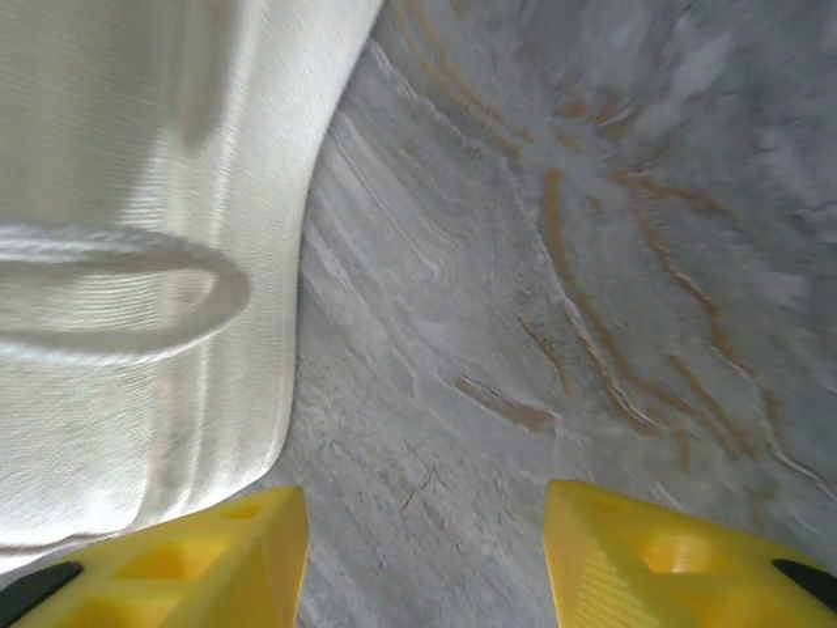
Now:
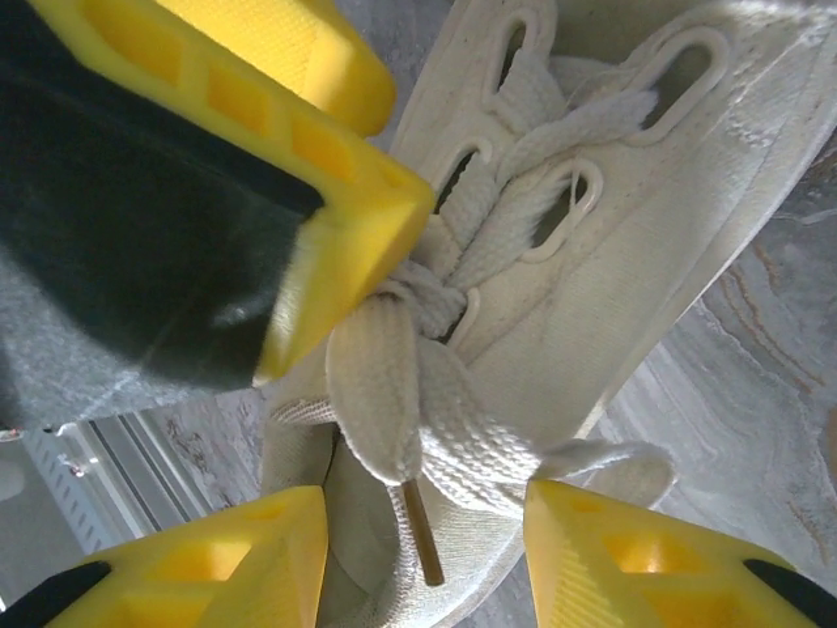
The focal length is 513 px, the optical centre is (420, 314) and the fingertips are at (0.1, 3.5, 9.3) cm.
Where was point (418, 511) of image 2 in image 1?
out of view
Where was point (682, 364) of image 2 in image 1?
[382, 155]
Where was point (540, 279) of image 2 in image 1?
out of view
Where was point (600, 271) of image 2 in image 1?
out of view
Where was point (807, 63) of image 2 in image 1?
out of view
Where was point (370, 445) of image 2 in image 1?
out of view
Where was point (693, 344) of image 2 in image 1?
[388, 122]
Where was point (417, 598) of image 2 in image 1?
out of view
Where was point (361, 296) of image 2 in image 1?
out of view
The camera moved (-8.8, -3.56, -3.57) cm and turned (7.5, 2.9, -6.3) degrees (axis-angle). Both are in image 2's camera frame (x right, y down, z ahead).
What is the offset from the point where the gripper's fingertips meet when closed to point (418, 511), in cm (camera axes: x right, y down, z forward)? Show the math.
Same point in image 1: out of view, so can't triangulate
Depth by eye ≈ 10.3 cm
Right of the camera = (x − centre x) × depth ÷ focal length = (418 − 420) × 10.3 ÷ 513 = 0.0 cm
Down from the camera = (y − centre y) × depth ÷ focal length = (511 − 314) × 10.3 ÷ 513 = 4.0 cm
From the fingertips = (right, down, depth) − fingertips = (0.0, 4.0, 10.3) − (0.1, 3.5, 9.3) = (-0.1, 0.5, 1.0) cm
If I closed now, would that point be between the fingertips? maybe
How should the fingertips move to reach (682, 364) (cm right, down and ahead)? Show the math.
Same point in image 1: (382, 155)
Lens distortion: small
Corrected for the turn = (382, 155) rotated by (-7.5, -2.9, 6.3) degrees = (371, 221)
Disparity in x = 371 − 682 = -311 px
Pixels from centre = 371 − 420 = -49 px
Depth = (focal length × move right − pixels from centre × move ahead) ÷ disparity = (513 × (-8.8) − (-49) × (-3.57)) ÷ (-311) = (-4514.4 − 174.93) ÷ (-311) = -4689.33 ÷ (-311) = 15.1 cm
Right of the camera = (x − centre x) × depth ÷ focal length = (682 − 420) × 15.1 ÷ 513 = 7.7 cm
Down from the camera = (y − centre y) × depth ÷ focal length = (364 − 314) × 15.1 ÷ 513 = 1.5 cm
From the fingertips = (right, down, depth) − fingertips = (7.7, 1.5, 15.1) − (0.1, 3.5, 9.3) = (7.6, -2.0, 5.8) cm
If I closed now, would that point be between the fingertips? no
